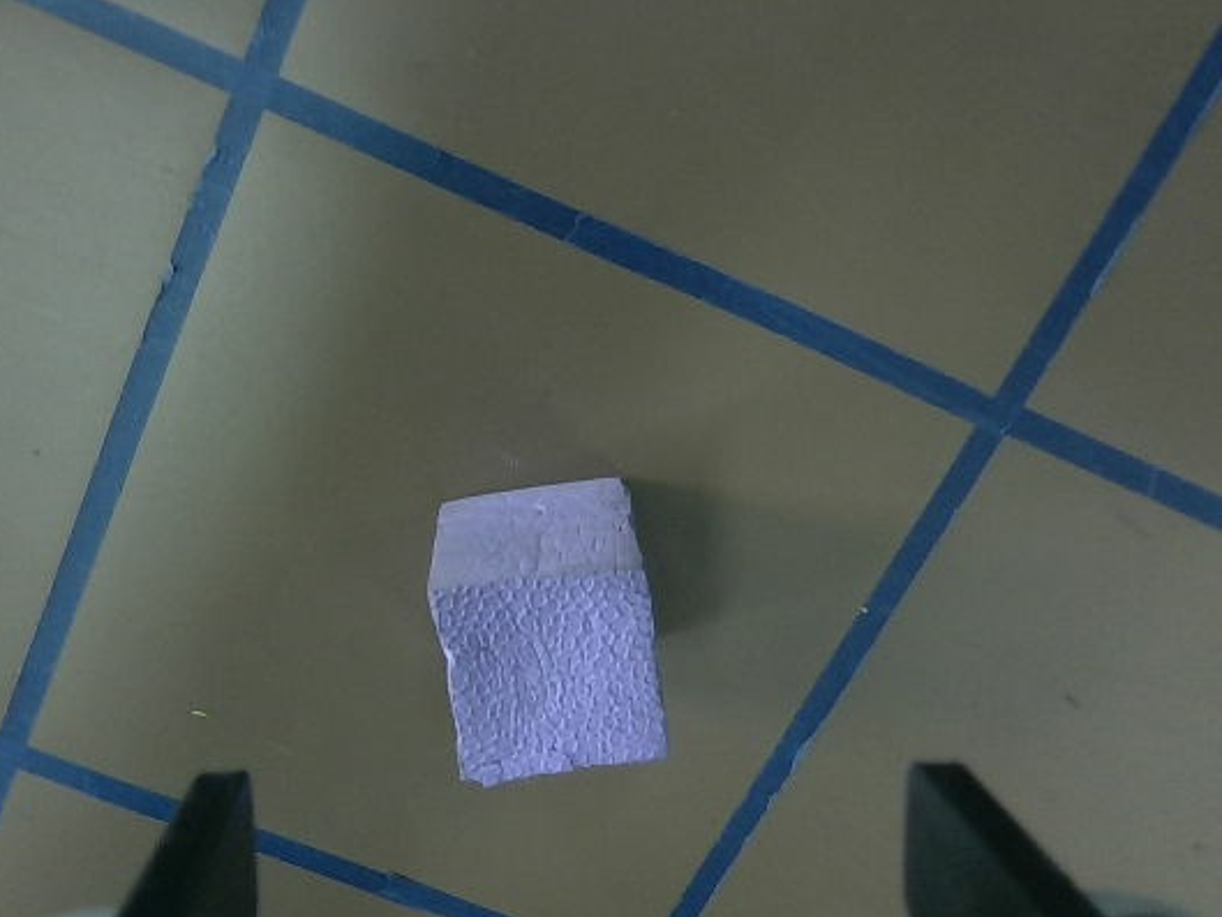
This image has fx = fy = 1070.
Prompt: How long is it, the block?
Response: ~0.082 meters

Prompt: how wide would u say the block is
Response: ~0.054 meters

